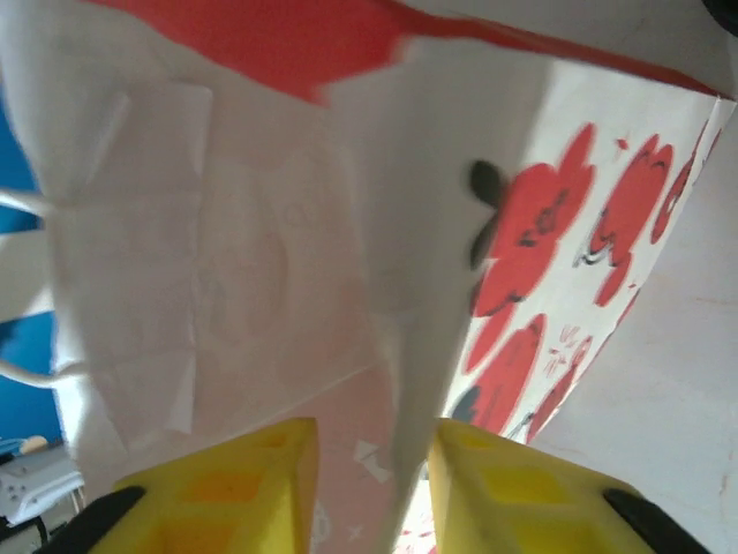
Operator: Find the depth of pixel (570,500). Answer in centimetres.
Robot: The camera is 6.2 centimetres from pixel (570,500).
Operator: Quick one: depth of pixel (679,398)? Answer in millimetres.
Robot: Somewhere near 263 millimetres.
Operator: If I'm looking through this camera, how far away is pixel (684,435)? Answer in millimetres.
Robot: It's roughly 266 millimetres from the lens.
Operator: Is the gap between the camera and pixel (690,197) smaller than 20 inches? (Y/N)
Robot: Y.
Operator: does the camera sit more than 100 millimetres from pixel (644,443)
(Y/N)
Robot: Y.
